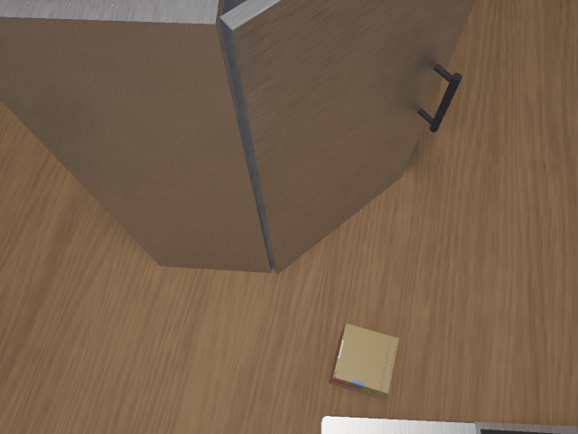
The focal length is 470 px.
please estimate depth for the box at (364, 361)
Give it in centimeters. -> 61.4 centimetres.
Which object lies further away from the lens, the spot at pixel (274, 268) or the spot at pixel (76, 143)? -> The spot at pixel (274, 268).
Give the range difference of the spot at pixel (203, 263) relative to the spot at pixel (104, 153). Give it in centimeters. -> 32.1 centimetres.
